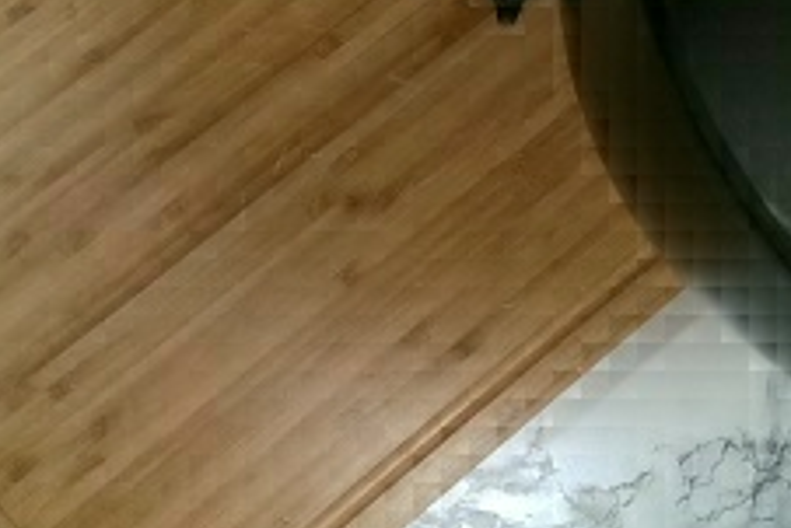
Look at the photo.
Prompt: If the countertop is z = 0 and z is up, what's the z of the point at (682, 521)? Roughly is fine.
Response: about 0 cm

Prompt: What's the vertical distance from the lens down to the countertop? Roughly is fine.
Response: about 44 cm

